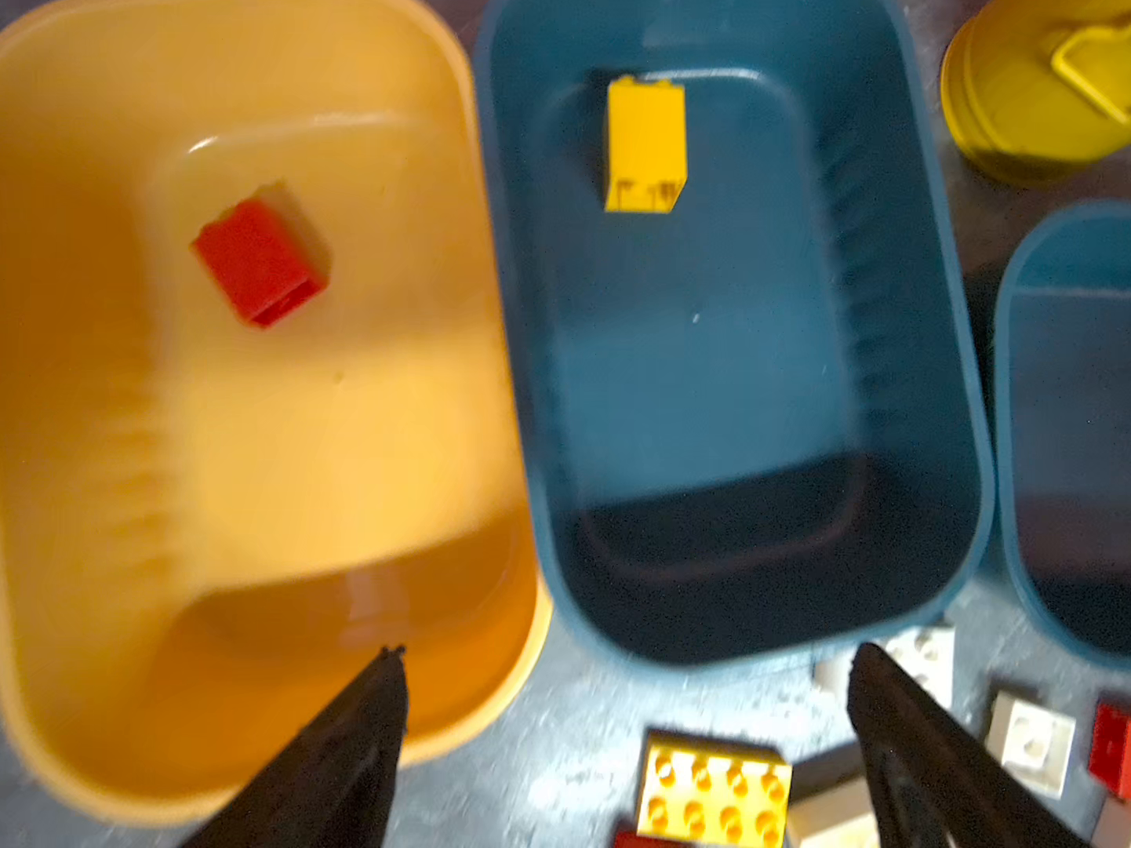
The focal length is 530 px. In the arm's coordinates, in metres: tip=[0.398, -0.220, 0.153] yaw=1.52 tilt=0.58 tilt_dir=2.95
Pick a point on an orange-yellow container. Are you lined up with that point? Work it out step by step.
Orange-yellow container: pixel (254, 503)
Going straight down, the gripper lands at: (594, 536)
Gap right in the picture ≈ -0.143 m
Gap up in the picture ≈ 0.014 m
Picture right, in the arm's axes = (cos(yaw), sin(yaw)) = (cos(1.52), sin(1.52)) = (0.051, 0.999)
Picture up, in the arm's axes = (-sin(yaw), cos(yaw)) = (-0.999, 0.051)
Move = gap right × picture right + gap up × picture up = -0.143 × (0.051, 0.999) + 0.014 × (-0.999, 0.051) = (-0.021, -0.142) m
New position = tip + move = (0.398, -0.220) + (-0.021, -0.142) = (0.377, -0.362) m
Distance to move = √((-0.021)² + (-0.142)²) = 0.144 m
Lined up (within 0.02 m)? 0.144 ≥ 0.02, so no
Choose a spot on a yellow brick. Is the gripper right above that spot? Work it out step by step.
Yellow brick: pixel (646, 107)
Going straight down, the gripper lands at: (594, 536)
Gap right in the picture ≈ 0.020 m
Gap up in the picture ≈ 0.166 m
Picture right, in the arm's axes = (cos(yaw), sin(yaw)) = (cos(1.52), sin(1.52)) = (0.051, 0.999)
Picture up, in the arm's axes = (-sin(yaw), cos(yaw)) = (-0.999, 0.051)
Move = gap right × picture right + gap up × picture up = 0.020 × (0.051, 0.999) + 0.166 × (-0.999, 0.051) = (-0.165, 0.028) m
New position = tip + move = (0.398, -0.220) + (-0.165, 0.028) = (0.233, -0.192) m
Distance to move = √((-0.165)² + 0.028²) = 0.167 m
Lined up (within 0.02 m)? 0.167 ≥ 0.02, so no
